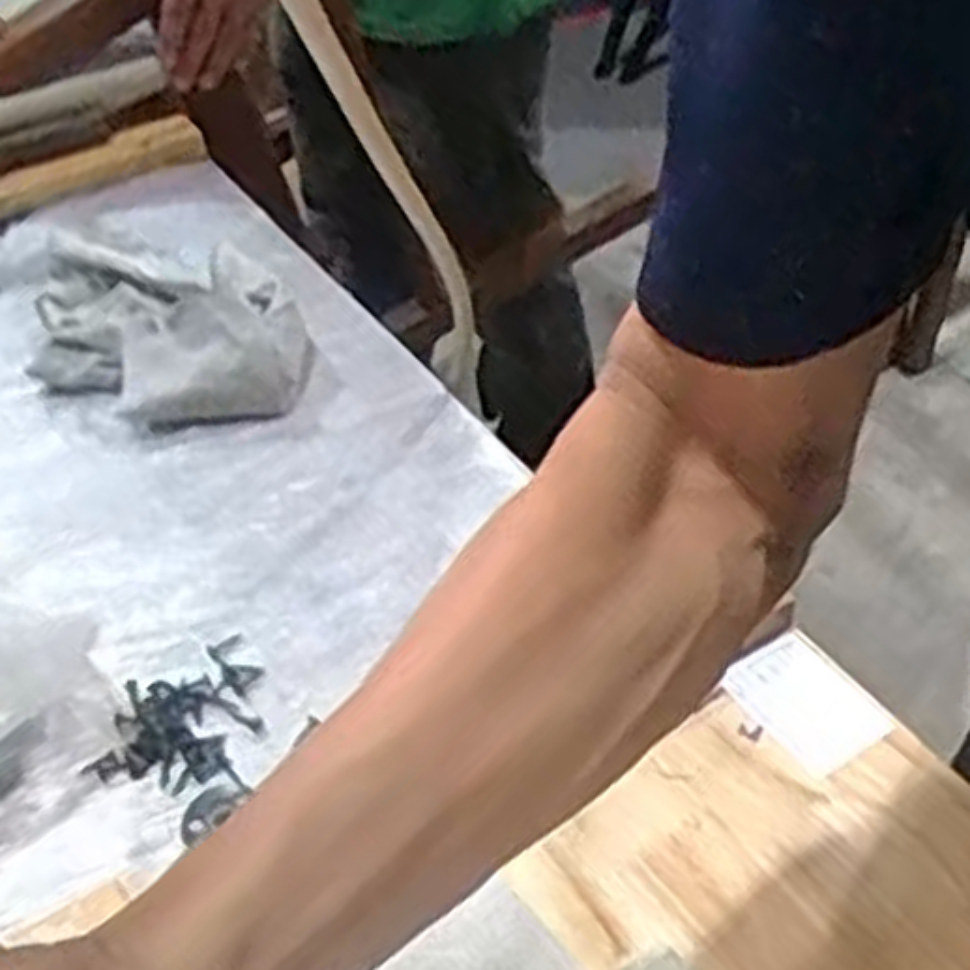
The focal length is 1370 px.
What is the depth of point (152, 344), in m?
0.802
